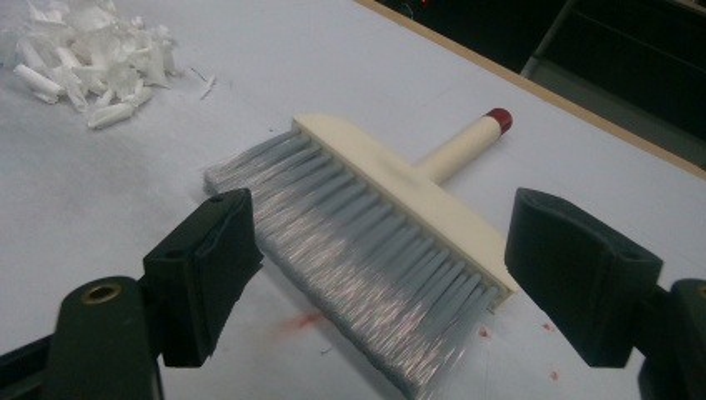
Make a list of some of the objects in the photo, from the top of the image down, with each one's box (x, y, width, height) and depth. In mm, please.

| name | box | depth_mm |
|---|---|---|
| white plastic piece | [17, 38, 31, 37] | 215 |
| white plastic piece | [160, 40, 21, 37] | 250 |
| white plastic piece | [145, 42, 23, 46] | 247 |
| white plastic piece | [55, 47, 27, 21] | 222 |
| white plastic piece | [13, 63, 52, 35] | 212 |
| white plastic piece | [107, 63, 33, 37] | 231 |
| white plastic piece | [52, 65, 36, 48] | 220 |
| white plastic piece | [95, 88, 20, 20] | 224 |
| white plastic piece | [87, 103, 48, 25] | 214 |
| white plastic piece | [293, 113, 227, 194] | 195 |
| white plastic piece | [416, 117, 85, 66] | 251 |

